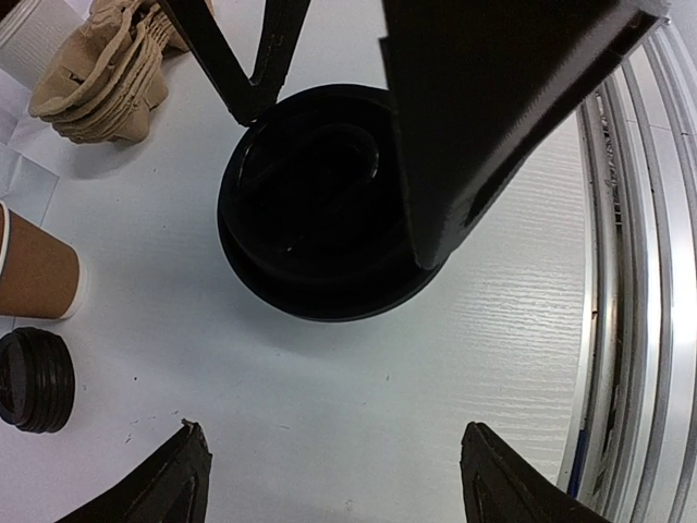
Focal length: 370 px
From the hand's current position, the cup at 41,272 is to the left.
The remaining forward travel before the fingers are even with the cup at 41,272 is 12.5 centimeters.
